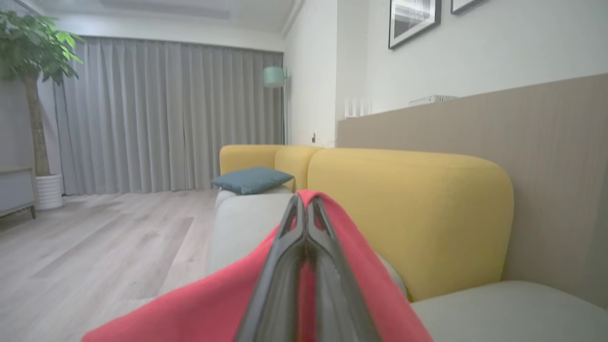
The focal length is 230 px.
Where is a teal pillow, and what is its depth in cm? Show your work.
Position in the image: (252, 181)
Endpoints: (221, 187), (287, 174)
Apparent span = sqrt((287 - 221)^2 + (187 - 174)^2) = 67 px
True span: about 50.5 cm
Distance from the camera = focal length * true span / apparent span = 230 * 50.5 / 67 = 173.4 cm
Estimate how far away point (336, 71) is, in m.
1.818
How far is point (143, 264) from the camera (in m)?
1.322
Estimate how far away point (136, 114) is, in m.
3.034
